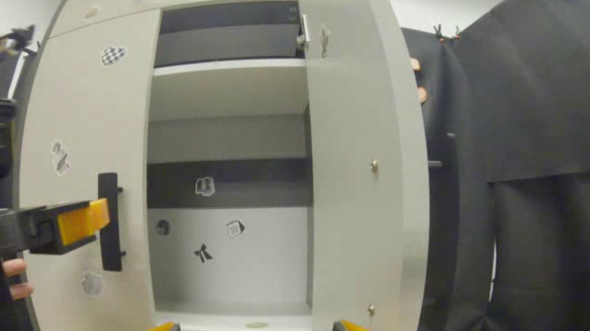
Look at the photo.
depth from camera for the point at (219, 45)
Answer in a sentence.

In this image, the depth of the point at (219, 45) is roughly 60.8 cm.

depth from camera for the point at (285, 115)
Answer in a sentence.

In this image, the depth of the point at (285, 115) is roughly 69.4 cm.

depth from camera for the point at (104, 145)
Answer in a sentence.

In this image, the depth of the point at (104, 145) is roughly 37.2 cm.

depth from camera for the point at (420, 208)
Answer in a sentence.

In this image, the depth of the point at (420, 208) is roughly 13.5 cm.

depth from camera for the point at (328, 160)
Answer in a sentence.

In this image, the depth of the point at (328, 160) is roughly 30.9 cm.

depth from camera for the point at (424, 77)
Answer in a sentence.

In this image, the depth of the point at (424, 77) is roughly 106.2 cm.

